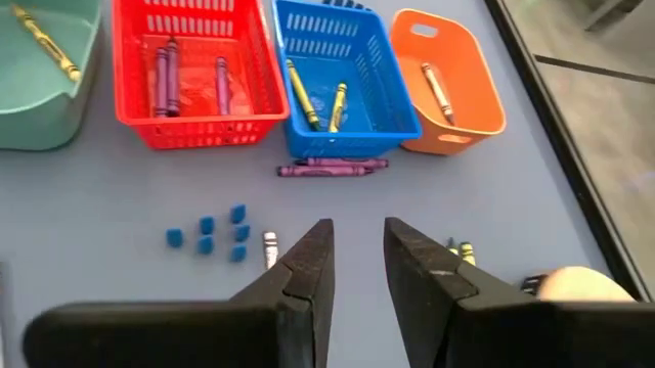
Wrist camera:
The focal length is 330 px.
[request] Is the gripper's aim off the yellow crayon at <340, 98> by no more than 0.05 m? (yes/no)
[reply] yes
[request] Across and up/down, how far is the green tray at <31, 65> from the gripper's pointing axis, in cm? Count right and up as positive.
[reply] [-24.1, 5.2]
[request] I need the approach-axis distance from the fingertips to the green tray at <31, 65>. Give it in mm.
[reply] 176
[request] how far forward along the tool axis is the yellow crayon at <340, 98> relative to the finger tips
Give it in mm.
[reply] 248
